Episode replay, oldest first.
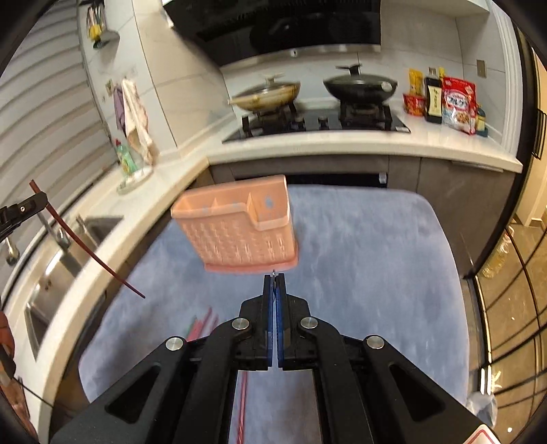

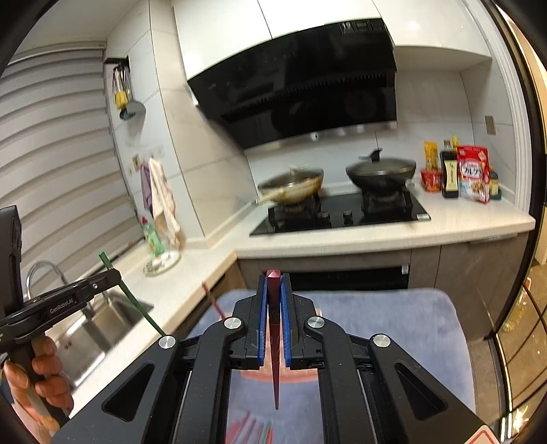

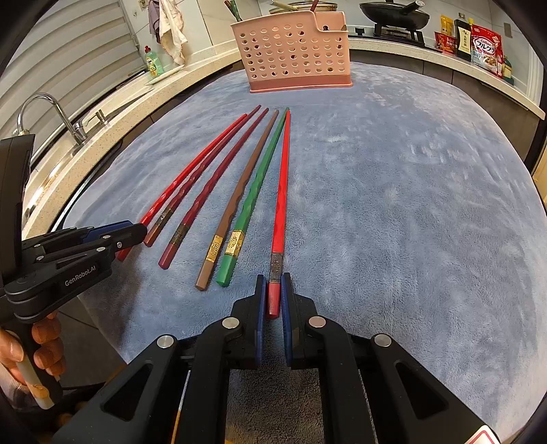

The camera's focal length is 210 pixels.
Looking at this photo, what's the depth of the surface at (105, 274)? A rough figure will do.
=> 10cm
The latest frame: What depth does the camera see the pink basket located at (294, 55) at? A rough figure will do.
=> 26cm
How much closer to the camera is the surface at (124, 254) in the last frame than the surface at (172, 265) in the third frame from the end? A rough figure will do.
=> 27cm
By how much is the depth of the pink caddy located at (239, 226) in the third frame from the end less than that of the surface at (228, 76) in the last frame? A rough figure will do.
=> 17cm
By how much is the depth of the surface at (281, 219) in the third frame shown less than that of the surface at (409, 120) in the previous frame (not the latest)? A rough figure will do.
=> 72cm
